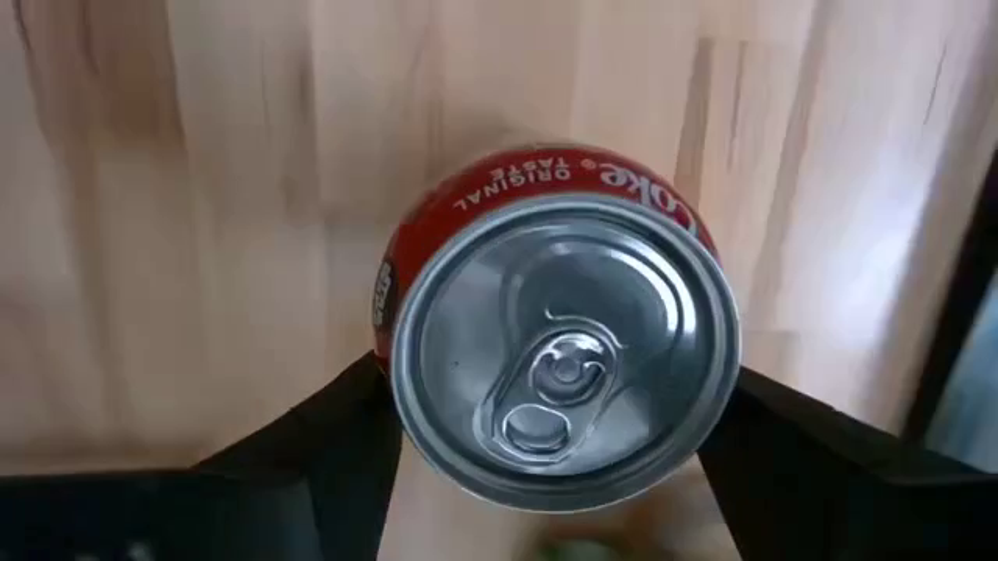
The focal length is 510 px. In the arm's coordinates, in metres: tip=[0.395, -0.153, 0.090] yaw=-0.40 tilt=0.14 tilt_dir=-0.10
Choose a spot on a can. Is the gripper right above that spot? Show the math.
Can: at (559, 342)
Where the gripper would land: (557, 366)
Offset right in the picture ≈ -0.006 m
Offset up in the picture ≈ 0.018 m
Picture right, in the arm's axes = (cos(yaw), sin(yaw)) = (cos(-0.40), sin(-0.40)) = (0.921, -0.389)
Picture up, in the arm's axes = (-sin(yaw), cos(yaw)) = (0.389, 0.921)
Move = offset right · picture right + offset up · picture up = -0.006 · (0.921, -0.389) + 0.018 · (0.389, 0.921) = (0.001, 0.019) m
Goal = tip + move = (0.395, -0.153) + (0.001, 0.019) = (0.396, -0.134) m
Distance to move = √(0.001² + 0.019²) = 0.019 m
Lined up (within 0.02 m)? 0.019 < 0.02, so yes
